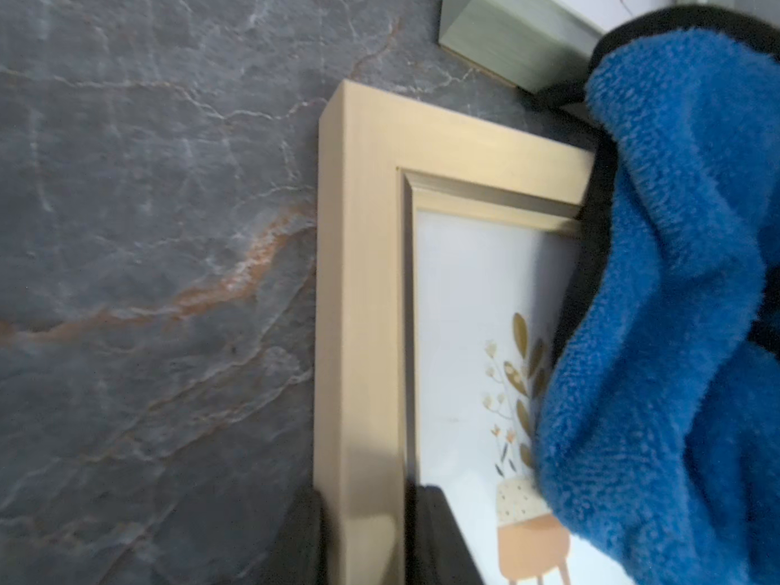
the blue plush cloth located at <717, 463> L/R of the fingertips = right
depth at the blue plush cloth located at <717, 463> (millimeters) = 96
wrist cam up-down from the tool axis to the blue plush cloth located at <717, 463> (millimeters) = up: 9
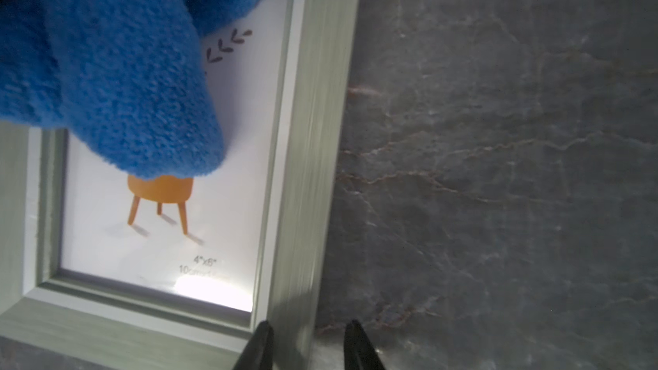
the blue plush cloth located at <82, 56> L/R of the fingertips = left
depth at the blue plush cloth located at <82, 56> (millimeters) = 68
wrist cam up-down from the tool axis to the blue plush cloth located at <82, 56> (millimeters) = up: 87
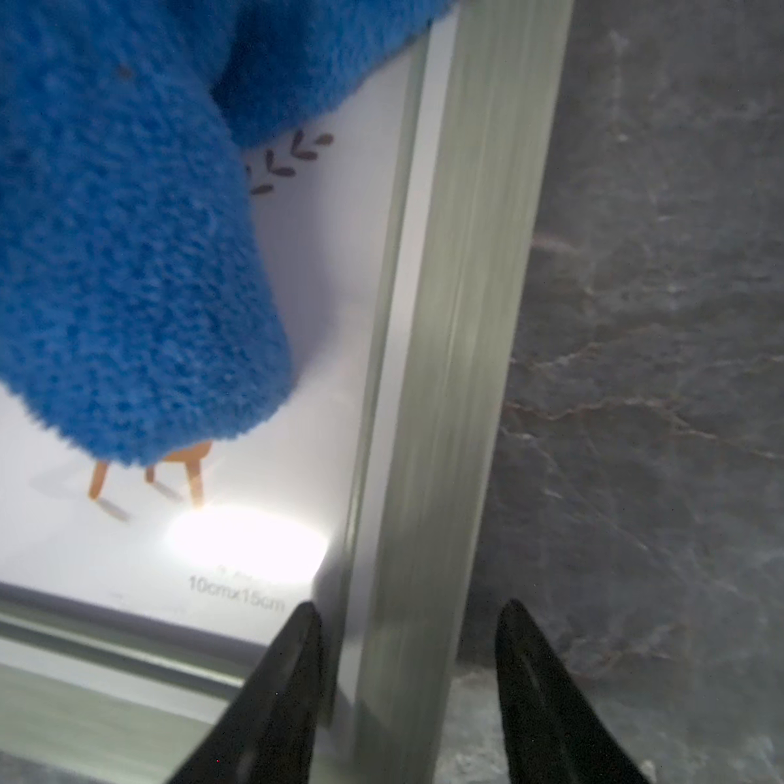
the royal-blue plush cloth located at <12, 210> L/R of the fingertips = left
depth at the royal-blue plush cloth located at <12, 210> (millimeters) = 58
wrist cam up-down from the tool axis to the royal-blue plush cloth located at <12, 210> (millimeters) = up: 81
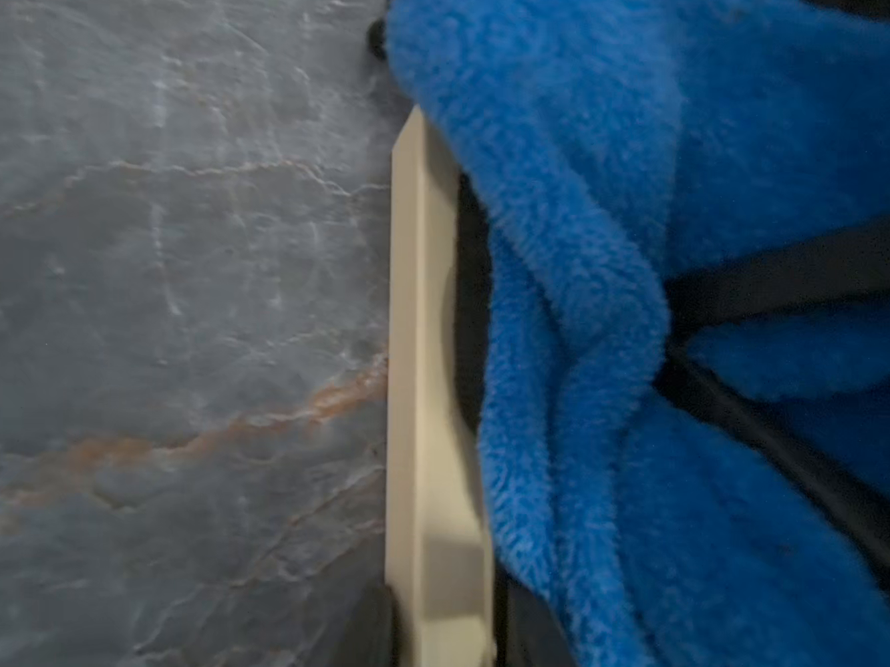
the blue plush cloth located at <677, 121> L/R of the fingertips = right
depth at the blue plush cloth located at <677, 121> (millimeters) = 84
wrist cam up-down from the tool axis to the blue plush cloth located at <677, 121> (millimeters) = up: 86
